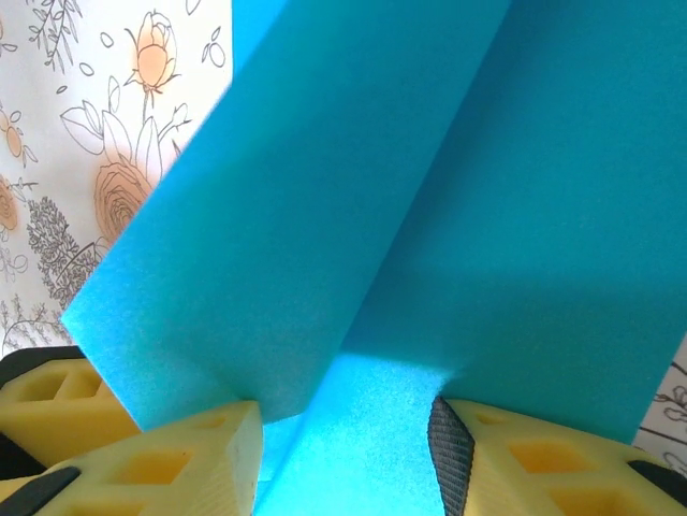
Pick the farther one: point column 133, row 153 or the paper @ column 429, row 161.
Depth comparison of point column 133, row 153 and the paper @ column 429, row 161: the farther is point column 133, row 153.
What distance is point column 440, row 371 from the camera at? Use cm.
The distance from the camera to point column 440, row 371 is 8.0 centimeters.
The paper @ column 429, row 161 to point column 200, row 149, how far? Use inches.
The distance separating the paper @ column 429, row 161 and point column 200, row 149 is roughly 1.4 inches.
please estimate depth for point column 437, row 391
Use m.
Point column 437, row 391 sits 0.082 meters from the camera.
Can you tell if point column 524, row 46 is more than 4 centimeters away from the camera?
yes
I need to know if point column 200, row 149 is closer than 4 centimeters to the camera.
no
